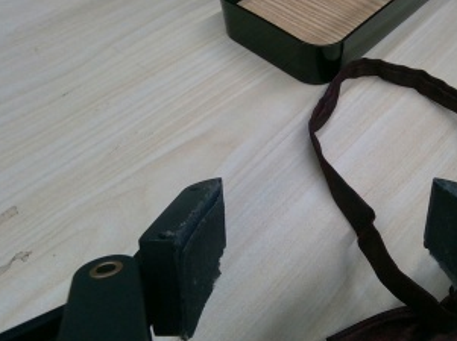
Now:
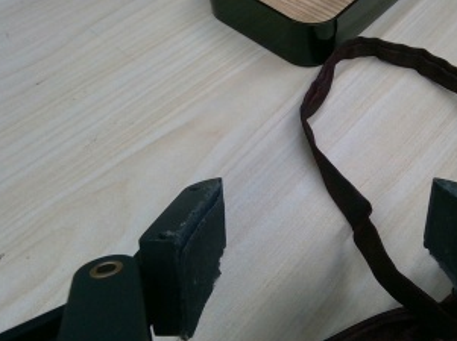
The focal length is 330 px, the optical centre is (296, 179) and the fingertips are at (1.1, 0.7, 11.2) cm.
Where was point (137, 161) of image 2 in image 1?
[156, 168]
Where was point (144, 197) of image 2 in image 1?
[163, 202]
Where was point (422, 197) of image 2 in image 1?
[422, 206]
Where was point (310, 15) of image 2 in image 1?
[318, 38]
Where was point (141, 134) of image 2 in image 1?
[160, 143]
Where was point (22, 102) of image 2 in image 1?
[49, 111]
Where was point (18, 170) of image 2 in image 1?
[46, 174]
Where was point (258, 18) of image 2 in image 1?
[270, 39]
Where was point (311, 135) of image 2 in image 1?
[318, 146]
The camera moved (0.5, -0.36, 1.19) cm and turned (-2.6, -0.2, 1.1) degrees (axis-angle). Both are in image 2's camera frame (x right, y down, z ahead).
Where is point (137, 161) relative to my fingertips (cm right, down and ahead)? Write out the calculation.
Match in image 1: (156, 168)
Lens distortion: small
With the camera's turn undone = (156, 168) rotated by (2.6, 0.2, -1.1) degrees = (157, 156)
Disparity in x = 157 − 137 = 20 px
Pixels from centre = 157 − 296 = -139 px
Depth = (focal length × move right − pixels from centre × move ahead) / disparity = (330 × 0.5 − (-139) × 1.19) / 20 = (165 − (-165.41)) / 20 = 330.41 / 20 = 16.5 cm
Right of the camera = (x − centre x) × depth / focal length = (137 − 296) × 16.5 / 330 = -8.0 cm
Down from the camera = (y − centre y) × depth / focal length = (161 − 179) × 16.5 / 330 = -0.9 cm
From the fingertips = (right, down, depth) − fingertips = (-8.0, -0.9, 16.5) − (1.1, 0.7, 11.2) = (-9.1, -1.6, 5.3) cm
Between the fingers? no
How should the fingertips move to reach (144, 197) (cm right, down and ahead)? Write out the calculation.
Match in image 1: (163, 202)
Lens distortion: small
With the camera's turn undone = (163, 202) rotated by (2.6, 0.2, -1.1) degrees = (165, 189)
Disparity in x = 165 − 144 = 21 px
Pixels from centre = 165 − 296 = -131 px
Depth = (focal length × move right − pixels from centre × move ahead) / disparity = (330 × 0.5 − (-131) × 1.19) / 21 = (165 − (-155.89)) / 21 = 320.89 / 21 = 15.3 cm
Right of the camera = (x − centre x) × depth / focal length = (144 − 296) × 15.3 / 330 = -7.0 cm
Down from the camera = (y − centre y) × depth / focal length = (197 − 179) × 15.3 / 330 = 0.8 cm
From the fingertips = (right, down, depth) − fingertips = (-7.0, 0.8, 15.3) − (1.1, 0.7, 11.2) = (-8.1, 0.1, 4.1) cm
Between the fingers? no
